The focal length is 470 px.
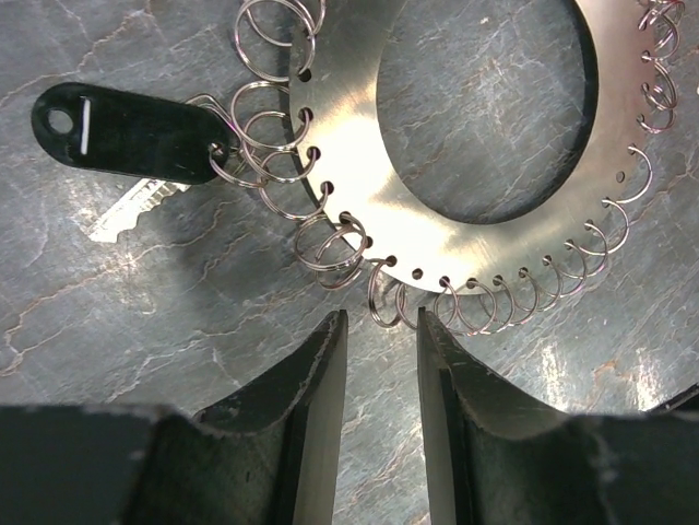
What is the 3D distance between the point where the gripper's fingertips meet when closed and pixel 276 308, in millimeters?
36

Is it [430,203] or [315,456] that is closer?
[315,456]

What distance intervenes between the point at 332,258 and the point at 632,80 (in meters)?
0.137

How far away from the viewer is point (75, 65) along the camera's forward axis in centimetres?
12.8

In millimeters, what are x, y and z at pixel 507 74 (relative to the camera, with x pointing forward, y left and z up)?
(163, -56, 67)

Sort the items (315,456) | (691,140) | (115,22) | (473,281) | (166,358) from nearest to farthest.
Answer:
(315,456), (115,22), (166,358), (473,281), (691,140)

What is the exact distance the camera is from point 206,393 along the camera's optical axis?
0.159 m

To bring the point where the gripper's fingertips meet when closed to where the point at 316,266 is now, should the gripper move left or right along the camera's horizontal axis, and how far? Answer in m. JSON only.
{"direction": "left", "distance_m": 0.021}

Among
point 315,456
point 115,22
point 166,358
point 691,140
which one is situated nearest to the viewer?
point 315,456

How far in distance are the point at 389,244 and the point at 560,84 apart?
89mm

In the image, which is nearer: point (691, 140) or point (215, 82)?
point (215, 82)

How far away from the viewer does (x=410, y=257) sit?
165 millimetres

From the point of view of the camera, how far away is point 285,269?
15.7 cm

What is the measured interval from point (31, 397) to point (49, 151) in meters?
0.072

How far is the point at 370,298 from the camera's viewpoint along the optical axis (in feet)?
0.544

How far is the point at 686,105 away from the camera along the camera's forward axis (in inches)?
7.50

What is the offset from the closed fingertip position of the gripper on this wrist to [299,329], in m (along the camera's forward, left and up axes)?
(0.014, 0.027, -0.004)

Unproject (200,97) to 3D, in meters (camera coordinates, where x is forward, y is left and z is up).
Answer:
(0.138, 0.042, 0.047)

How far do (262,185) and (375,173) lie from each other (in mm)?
38

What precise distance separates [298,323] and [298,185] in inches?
1.82

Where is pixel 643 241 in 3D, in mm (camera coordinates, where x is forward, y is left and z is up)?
(201, -132, 10)

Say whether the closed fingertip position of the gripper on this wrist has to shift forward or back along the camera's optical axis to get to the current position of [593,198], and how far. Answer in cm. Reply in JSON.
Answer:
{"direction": "forward", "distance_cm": 3.4}

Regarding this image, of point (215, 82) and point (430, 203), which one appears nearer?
point (215, 82)

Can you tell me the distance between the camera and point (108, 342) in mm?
147

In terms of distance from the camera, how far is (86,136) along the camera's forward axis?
130mm

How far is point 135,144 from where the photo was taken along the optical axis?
133 mm

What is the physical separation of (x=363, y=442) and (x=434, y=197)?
9.7 centimetres
